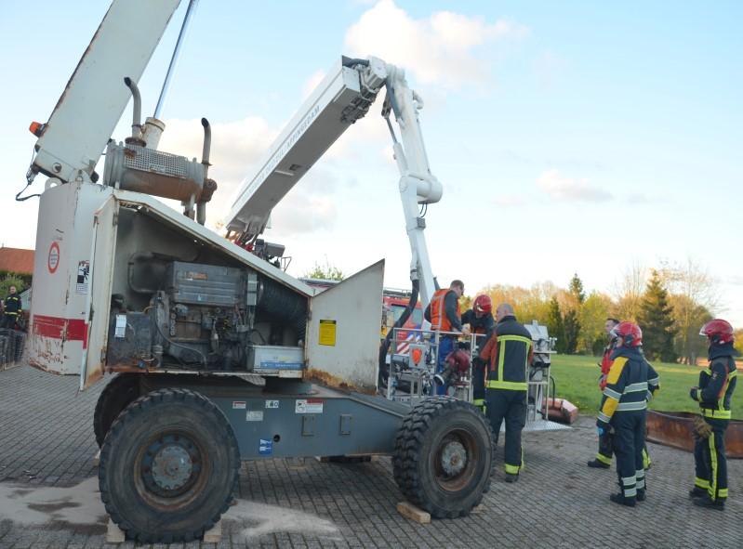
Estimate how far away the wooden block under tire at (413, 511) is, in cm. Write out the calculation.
Edges: (396, 504), (430, 522)
True size ≈ 33.9 cm
Apparent size = √((430 - 396)² + (522 - 504)²) = 38 px
Focal length ≈ 650 px
Depth = focal length × true size / apparent size = 650 × 33.9 / 38 = 579.9 cm
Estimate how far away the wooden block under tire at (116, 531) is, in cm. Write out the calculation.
Edges: (111, 520), (111, 543)
True size ≈ 17.1 cm
Apparent size = 543 - 520 = 23 px
Depth = focal length × true size / apparent size = 650 × 17.1 / 23 = 483.3 cm
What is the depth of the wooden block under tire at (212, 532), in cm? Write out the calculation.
Edges: (219, 520), (219, 542)
True size ≈ 16.5 cm
Apparent size = 542 - 520 = 22 px
Depth = focal length × true size / apparent size = 650 × 16.5 / 22 = 487.5 cm
